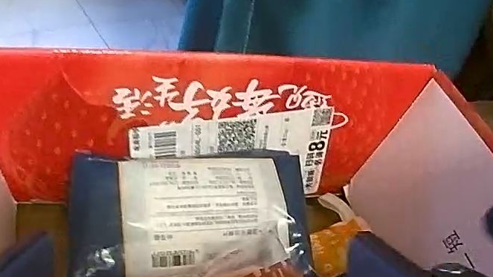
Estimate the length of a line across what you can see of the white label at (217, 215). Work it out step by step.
True size: about 8.9 cm
Edges: (122, 222), (287, 211)
Size in the image = sqrt((287 - 122)^2 + (222 - 211)^2) = 165 px
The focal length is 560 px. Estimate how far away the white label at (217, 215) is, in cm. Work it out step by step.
Distance = focal length * true size / size in the image = 560 * 8.9 / 165 = 30.2 cm
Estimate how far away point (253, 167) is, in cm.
31.0
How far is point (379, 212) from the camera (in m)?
0.353
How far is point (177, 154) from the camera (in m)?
0.334
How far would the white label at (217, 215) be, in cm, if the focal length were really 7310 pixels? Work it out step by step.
Distance = focal length * true size / size in the image = 7310 * 8.9 / 165 = 394.3 cm
